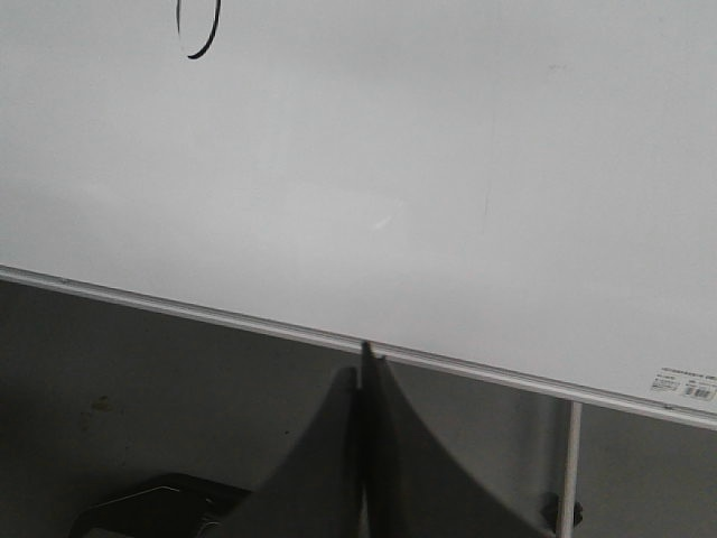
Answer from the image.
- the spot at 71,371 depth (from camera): 44.3 inches
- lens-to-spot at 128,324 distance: 45.3 inches
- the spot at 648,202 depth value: 13.5 inches
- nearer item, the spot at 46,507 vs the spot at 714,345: the spot at 714,345
